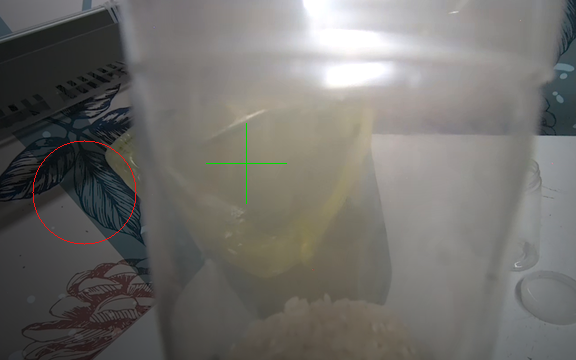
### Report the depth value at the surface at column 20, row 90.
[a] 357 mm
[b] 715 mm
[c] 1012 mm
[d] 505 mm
[a] 357 mm

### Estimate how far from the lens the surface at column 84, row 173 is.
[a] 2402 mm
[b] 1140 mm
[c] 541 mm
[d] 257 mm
[c] 541 mm

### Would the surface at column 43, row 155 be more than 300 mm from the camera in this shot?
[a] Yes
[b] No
[a] Yes

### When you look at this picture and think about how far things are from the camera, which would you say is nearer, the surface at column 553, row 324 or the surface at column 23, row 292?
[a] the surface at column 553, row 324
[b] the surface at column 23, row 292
[a] the surface at column 553, row 324

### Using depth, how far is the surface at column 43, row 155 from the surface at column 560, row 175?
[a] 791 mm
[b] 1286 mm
[a] 791 mm

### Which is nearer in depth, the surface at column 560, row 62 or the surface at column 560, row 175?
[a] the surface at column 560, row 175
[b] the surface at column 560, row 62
[a] the surface at column 560, row 175

